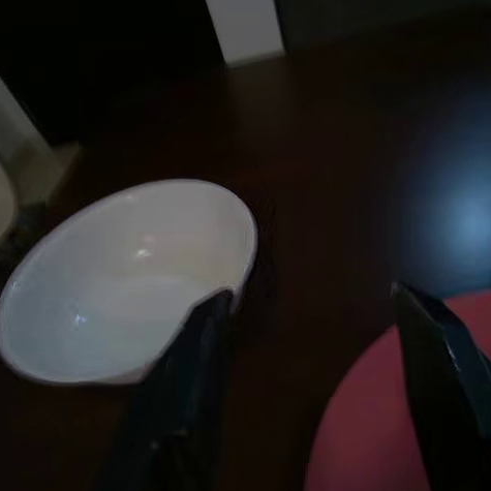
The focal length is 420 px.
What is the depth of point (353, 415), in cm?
17.3
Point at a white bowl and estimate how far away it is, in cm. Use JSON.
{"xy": [101, 295], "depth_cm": 28.0}
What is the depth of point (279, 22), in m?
0.889
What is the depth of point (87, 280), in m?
0.282
